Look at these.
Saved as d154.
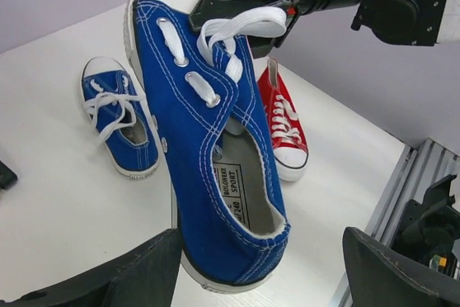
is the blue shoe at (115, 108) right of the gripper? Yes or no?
No.
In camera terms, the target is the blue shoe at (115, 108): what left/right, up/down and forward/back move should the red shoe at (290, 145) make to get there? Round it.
Left by 27 centimeters; up by 4 centimeters; back by 8 centimeters.
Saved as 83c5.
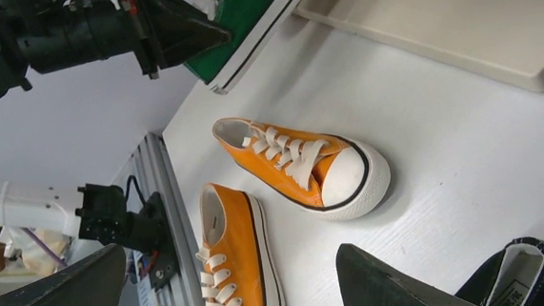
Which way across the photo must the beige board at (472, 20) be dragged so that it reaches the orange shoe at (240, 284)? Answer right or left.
Left.
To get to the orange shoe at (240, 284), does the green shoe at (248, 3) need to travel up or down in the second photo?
Down.
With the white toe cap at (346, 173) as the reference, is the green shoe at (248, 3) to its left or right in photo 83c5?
Left.
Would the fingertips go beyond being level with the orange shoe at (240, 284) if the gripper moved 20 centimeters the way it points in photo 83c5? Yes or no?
Yes.
